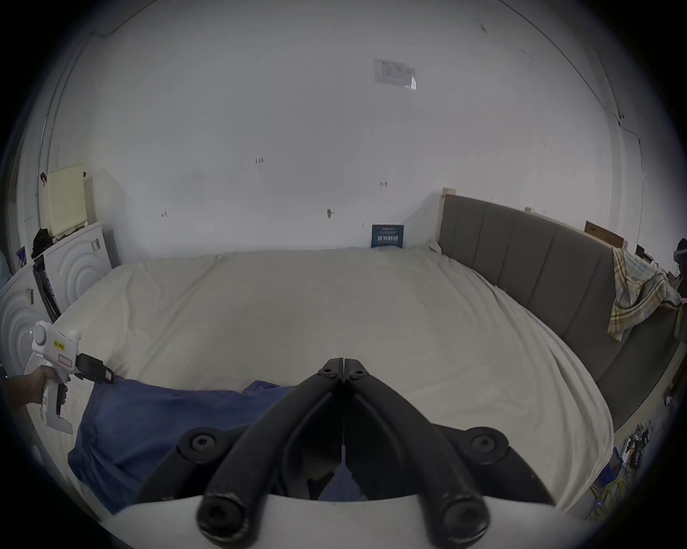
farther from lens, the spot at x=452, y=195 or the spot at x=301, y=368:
The spot at x=452, y=195.
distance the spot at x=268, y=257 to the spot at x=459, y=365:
0.84 m.
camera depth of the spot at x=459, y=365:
0.35 m.
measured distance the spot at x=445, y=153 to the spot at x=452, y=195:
0.27 m.
